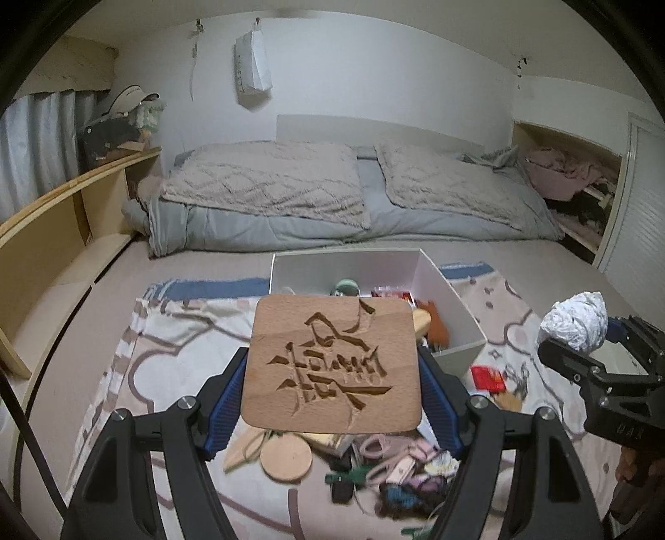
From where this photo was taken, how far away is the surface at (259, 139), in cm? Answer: 96.8 centimeters.
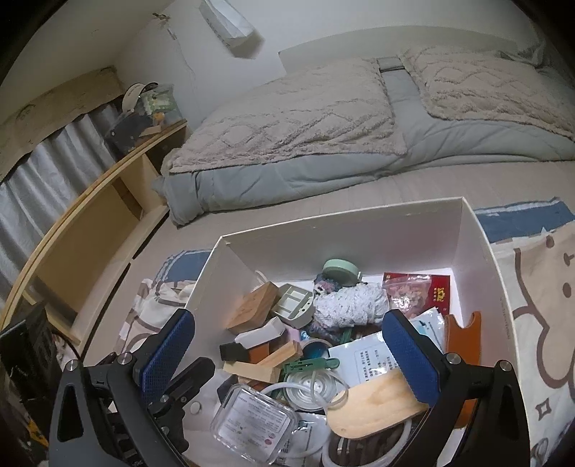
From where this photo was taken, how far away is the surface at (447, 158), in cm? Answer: 41.4 centimeters.
